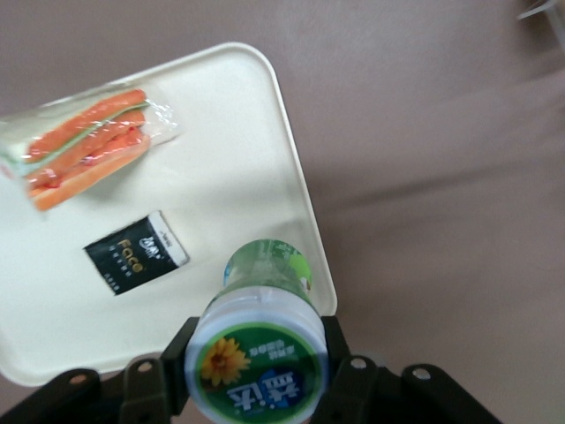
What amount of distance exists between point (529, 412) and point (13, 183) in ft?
1.848

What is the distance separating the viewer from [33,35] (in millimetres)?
280

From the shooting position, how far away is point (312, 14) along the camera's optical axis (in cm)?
26.1

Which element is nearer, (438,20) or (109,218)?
(438,20)

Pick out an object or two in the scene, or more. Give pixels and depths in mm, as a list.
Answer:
- green gum (257,358): 121 mm

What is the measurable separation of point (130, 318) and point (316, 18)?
0.332 metres

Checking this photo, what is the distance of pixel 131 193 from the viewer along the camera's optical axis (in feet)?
1.022

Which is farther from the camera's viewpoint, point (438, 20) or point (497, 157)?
point (497, 157)

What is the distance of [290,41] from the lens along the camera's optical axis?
26.7 centimetres

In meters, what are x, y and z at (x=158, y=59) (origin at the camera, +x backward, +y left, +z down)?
(-0.278, 0.105, -0.126)

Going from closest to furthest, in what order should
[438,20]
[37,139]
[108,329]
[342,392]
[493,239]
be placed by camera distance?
[342,392]
[37,139]
[438,20]
[493,239]
[108,329]

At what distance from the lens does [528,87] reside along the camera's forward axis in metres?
0.264

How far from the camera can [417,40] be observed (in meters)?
0.261

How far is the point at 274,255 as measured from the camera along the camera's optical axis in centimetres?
17.9

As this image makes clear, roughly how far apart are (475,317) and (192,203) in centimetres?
28.9

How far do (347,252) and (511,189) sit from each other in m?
0.150

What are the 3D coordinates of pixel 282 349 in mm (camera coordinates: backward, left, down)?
(-120, 2, 48)

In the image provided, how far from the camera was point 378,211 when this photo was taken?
0.302m
